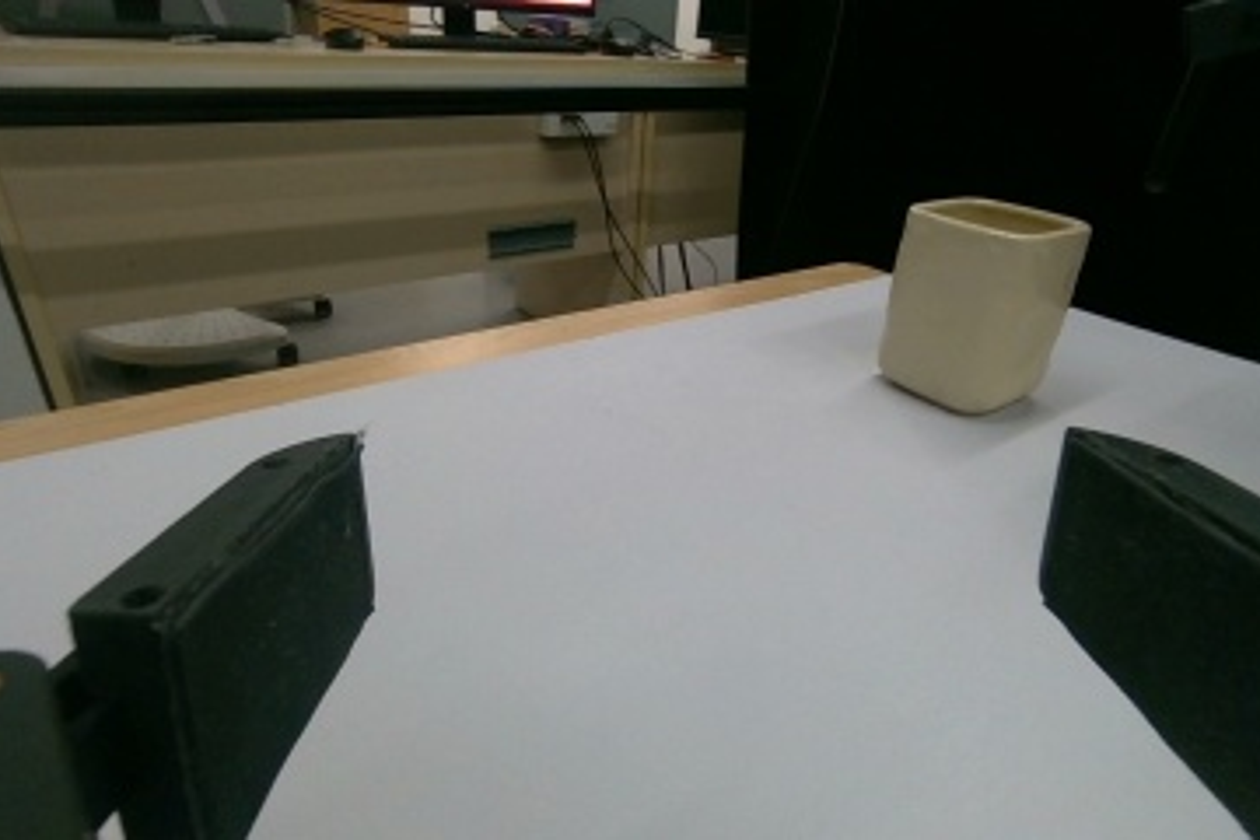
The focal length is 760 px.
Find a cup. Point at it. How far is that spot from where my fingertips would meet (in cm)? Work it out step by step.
Where the fingertips would meet: at (692, 470), depth ~ 11.4 cm
Cup: at (988, 257), depth ~ 39.9 cm
Ahead = object depth - fingertip depth = 39.9 - 11.4 = 28.5 cm
Right of the fingertips ~ 18.1 cm
Down from the fingertips ~ -9.4 cm
Straight-line distance = sqrt(ahead**2 + right**2 + down**2) = sqrt(28.5**2 + 18.1**2 + (-9.4)**2) = 35.0 cm
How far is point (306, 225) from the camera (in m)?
1.375
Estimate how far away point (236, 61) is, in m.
1.165
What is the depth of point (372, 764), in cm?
22.1
